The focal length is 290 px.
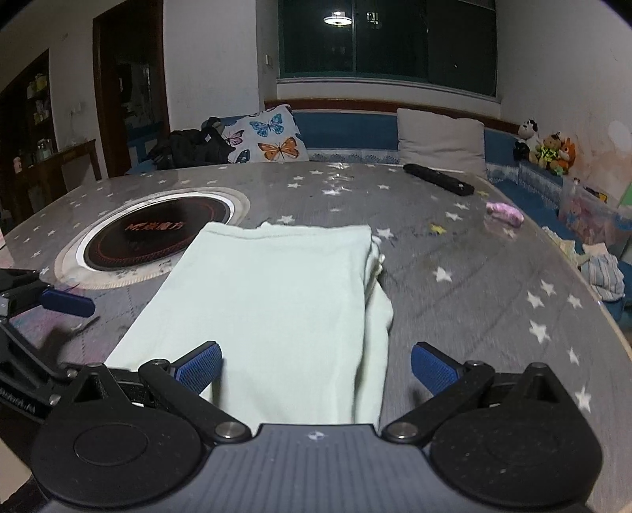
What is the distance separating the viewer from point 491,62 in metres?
1.925

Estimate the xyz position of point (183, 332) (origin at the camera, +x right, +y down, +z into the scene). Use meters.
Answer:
(-0.096, 0.044, 0.193)

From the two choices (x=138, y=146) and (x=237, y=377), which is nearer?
(x=237, y=377)

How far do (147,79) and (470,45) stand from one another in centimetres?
420.4

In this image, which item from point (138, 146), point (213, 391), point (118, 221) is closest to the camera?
point (213, 391)

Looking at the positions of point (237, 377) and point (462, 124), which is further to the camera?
point (462, 124)

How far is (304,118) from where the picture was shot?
69.80 inches

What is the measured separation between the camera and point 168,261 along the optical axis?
30.1cm

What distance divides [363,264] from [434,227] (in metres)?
0.190

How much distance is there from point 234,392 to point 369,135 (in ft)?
6.413

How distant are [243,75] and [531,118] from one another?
7.396ft

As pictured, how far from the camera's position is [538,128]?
59.59 inches

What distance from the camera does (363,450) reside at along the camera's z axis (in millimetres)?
50

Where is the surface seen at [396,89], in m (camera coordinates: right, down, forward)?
(0.720, -1.641, 2.175)

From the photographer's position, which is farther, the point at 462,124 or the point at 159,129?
the point at 159,129

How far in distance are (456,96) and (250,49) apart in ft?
6.045

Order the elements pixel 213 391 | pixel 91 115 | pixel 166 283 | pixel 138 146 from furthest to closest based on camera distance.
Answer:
pixel 138 146, pixel 91 115, pixel 166 283, pixel 213 391

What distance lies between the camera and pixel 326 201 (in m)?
0.425

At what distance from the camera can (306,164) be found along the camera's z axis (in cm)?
61.6

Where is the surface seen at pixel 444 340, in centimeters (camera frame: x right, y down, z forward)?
(9.6, 5.1, 19.9)

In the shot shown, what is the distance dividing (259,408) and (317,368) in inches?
1.53

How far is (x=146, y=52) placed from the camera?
2.652 m

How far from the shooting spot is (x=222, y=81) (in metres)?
1.805
